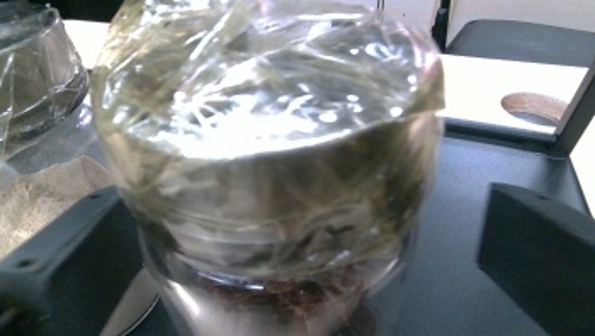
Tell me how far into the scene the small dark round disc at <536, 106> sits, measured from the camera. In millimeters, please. The small dark round disc at <536, 106> sits 348 mm from the camera.
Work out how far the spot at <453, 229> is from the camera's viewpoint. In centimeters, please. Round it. The distance between the lens and the spot at <453, 229> is 22 cm.
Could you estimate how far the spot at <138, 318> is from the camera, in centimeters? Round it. Measured from the camera, the spot at <138, 318> is 18 cm away.
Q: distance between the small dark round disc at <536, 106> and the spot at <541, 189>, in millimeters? The estimated distance from the spot at <541, 189> to the small dark round disc at <536, 106> is 130 mm.
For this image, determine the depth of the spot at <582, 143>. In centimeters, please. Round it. The spot at <582, 143> has a depth from the camera of 30 cm.
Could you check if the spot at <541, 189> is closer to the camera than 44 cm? yes
